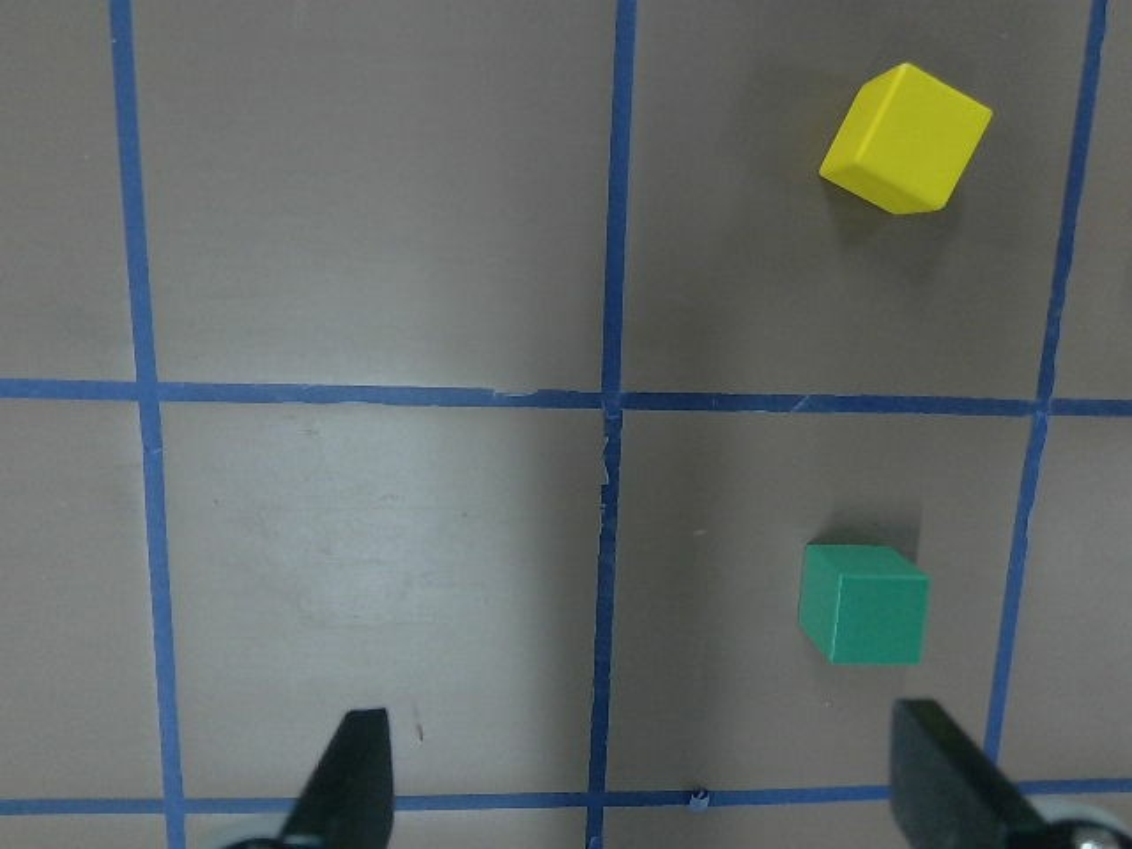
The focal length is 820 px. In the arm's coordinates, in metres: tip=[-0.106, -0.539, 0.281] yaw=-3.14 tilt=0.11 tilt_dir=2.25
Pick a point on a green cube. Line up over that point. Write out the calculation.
Green cube: pixel (862, 609)
Going straight down, the gripper lands at: (557, 434)
Offset right in the picture ≈ 0.153 m
Offset up in the picture ≈ -0.086 m
Picture right, in the arm's axes = (cos(yaw), sin(yaw)) = (cos(-3.14), sin(-3.14)) = (-1.000, -0.002)
Picture up, in the arm's axes = (-sin(yaw), cos(yaw)) = (0.002, -1.000)
Move = offset right × picture right + offset up × picture up = 0.153 × (-1.000, -0.002) + (-0.086) × (0.002, -1.000) = (-0.153, 0.086) m
New position = tip + move = (-0.106, -0.539) + (-0.153, 0.086) = (-0.259, -0.453) m
Length of the move = √((-0.153)² + 0.086²) = 0.176 m
Lined up before moving (within 0.02 m)? 0.176 ≥ 0.02, so no
